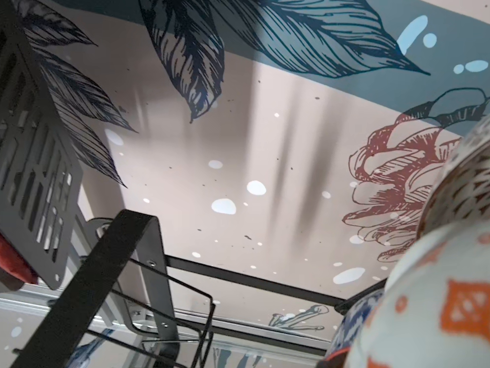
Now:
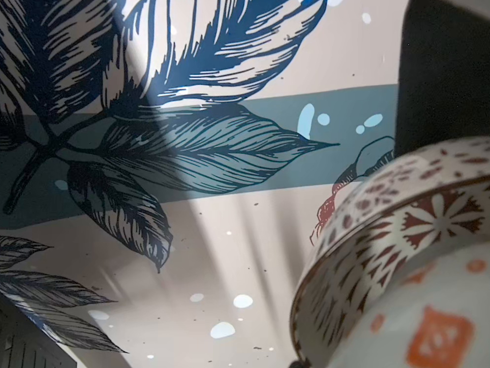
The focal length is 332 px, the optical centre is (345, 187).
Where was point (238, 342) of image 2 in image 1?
[233, 224]
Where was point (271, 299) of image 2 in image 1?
[280, 198]
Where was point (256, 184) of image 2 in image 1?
[328, 77]
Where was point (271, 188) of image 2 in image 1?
[339, 89]
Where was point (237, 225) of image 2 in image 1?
[287, 111]
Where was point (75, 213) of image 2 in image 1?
[134, 19]
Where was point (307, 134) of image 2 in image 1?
[405, 49]
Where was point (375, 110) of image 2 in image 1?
[484, 55]
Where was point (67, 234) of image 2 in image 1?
[117, 38]
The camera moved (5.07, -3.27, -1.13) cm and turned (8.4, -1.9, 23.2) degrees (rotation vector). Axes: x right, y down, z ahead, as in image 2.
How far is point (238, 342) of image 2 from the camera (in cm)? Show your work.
Same point in image 1: (233, 224)
Lens distortion: small, but non-square pixels can throw off triangulation
Estimated depth ≈ 44.3 cm
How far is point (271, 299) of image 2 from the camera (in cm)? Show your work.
Same point in image 1: (280, 198)
Lens distortion: small, but non-square pixels can throw off triangulation
Estimated depth ≈ 40.0 cm
